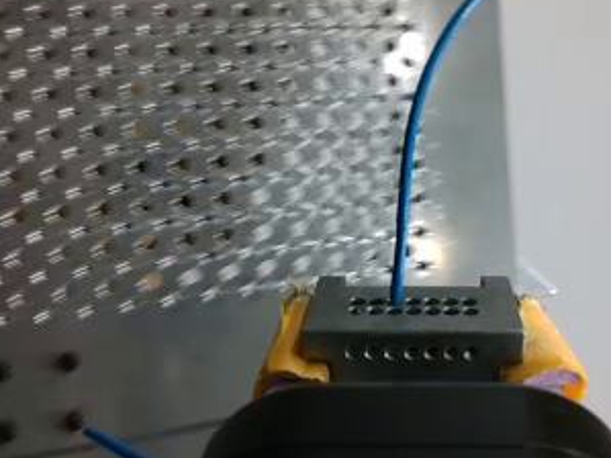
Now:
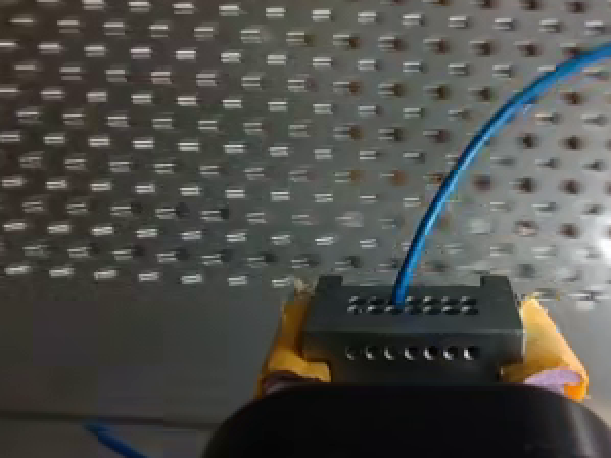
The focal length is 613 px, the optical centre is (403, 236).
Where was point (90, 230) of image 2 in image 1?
out of view
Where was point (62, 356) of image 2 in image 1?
out of view
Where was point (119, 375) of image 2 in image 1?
out of view
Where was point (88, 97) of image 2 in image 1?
out of view
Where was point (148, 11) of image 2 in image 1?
out of view
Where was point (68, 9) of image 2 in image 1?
out of view
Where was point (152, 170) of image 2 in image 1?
out of view
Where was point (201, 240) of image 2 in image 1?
out of view
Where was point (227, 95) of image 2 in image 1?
out of view
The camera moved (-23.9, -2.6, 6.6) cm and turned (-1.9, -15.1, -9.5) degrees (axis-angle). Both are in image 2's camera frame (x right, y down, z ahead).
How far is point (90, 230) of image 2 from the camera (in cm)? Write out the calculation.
Match in image 1: out of view, so can't triangulate
Estimated depth ≈ 27.8 cm
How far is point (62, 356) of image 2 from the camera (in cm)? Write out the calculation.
Match in image 1: out of view, so can't triangulate
Estimated depth ≈ 28.3 cm
